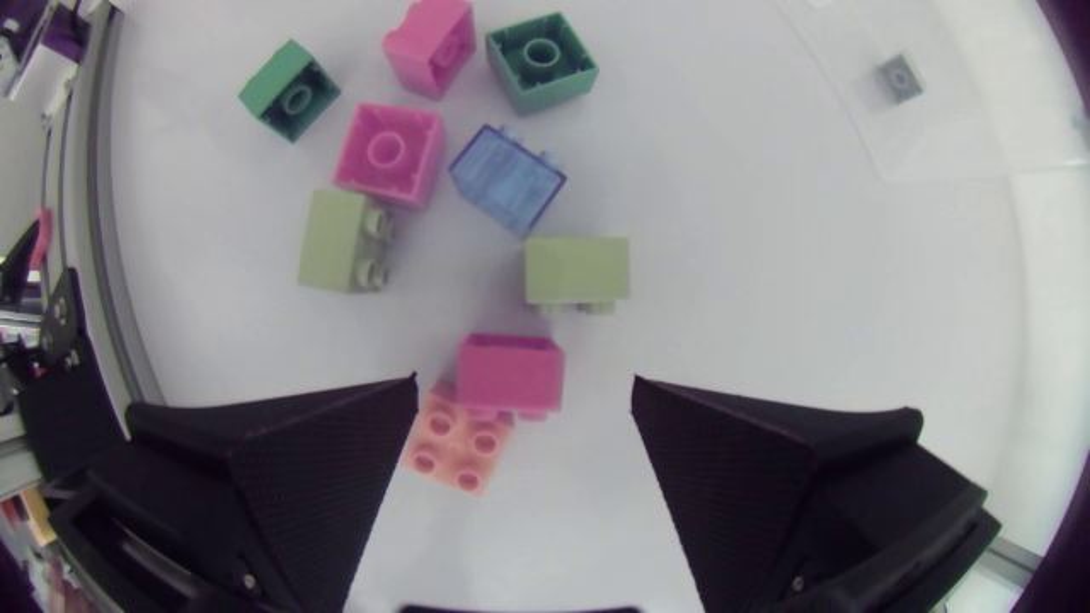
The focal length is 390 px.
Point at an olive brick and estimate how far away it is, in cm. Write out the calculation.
Position in the image: (576, 271)
Edges: (525, 274), (629, 274)
Apparent span = 629 - 525 = 104 px
True span ≈ 3.1 cm
Distance from the camera = focal length * true span / apparent span = 390 * 3.1 / 104 = 11.6 cm
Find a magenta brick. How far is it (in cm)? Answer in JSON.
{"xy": [390, 154], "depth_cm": 12.5}
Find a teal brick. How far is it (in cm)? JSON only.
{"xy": [544, 62], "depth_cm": 13.1}
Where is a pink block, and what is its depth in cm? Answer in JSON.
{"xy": [510, 370], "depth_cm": 11.1}
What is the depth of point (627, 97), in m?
0.146
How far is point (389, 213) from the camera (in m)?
0.138
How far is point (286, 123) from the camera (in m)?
0.130
